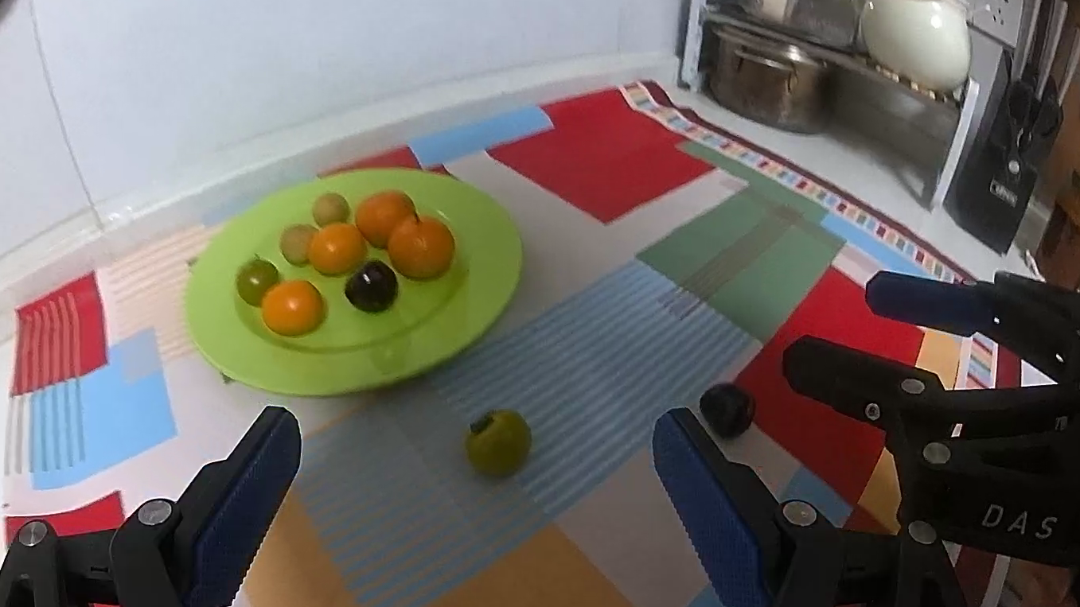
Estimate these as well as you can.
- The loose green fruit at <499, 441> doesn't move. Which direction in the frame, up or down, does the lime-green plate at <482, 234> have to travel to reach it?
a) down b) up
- a
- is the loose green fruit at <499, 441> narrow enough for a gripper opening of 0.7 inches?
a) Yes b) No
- b
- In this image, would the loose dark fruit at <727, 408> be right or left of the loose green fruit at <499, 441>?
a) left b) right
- b
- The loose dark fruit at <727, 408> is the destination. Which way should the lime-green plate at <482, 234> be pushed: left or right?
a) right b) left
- a
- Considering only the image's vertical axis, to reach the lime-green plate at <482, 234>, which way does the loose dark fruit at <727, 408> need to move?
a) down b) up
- b
